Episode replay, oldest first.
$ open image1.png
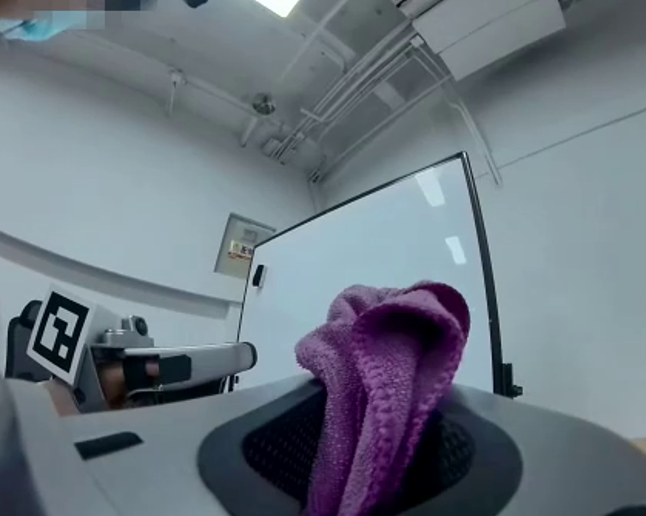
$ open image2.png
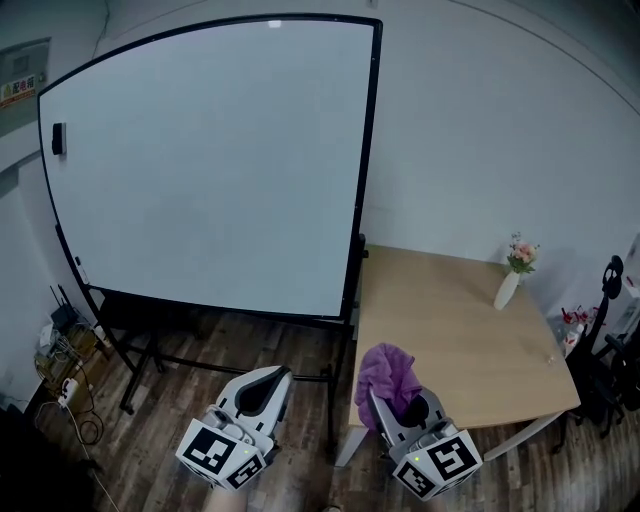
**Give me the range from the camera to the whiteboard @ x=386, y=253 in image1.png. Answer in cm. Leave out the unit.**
68

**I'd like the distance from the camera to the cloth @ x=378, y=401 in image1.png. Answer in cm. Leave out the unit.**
6

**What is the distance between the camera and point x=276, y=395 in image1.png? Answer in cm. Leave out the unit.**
8

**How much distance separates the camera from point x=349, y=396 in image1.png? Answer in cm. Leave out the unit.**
8

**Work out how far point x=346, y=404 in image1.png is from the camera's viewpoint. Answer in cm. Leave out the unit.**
7

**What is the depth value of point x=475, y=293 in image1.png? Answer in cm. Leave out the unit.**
45

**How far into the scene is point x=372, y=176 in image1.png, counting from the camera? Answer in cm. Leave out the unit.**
203

